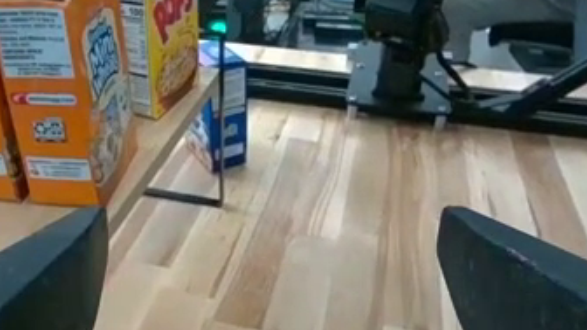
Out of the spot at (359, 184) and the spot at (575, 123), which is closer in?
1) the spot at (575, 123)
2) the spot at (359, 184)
2) the spot at (359, 184)

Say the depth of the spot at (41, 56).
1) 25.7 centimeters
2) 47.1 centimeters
1) 25.7 centimeters

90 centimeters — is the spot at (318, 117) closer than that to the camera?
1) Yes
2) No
1) Yes

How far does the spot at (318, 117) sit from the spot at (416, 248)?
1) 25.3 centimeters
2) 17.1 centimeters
1) 25.3 centimeters

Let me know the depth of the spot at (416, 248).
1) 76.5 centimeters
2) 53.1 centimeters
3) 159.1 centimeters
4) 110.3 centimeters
2) 53.1 centimeters

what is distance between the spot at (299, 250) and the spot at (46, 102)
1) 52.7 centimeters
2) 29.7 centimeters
2) 29.7 centimeters

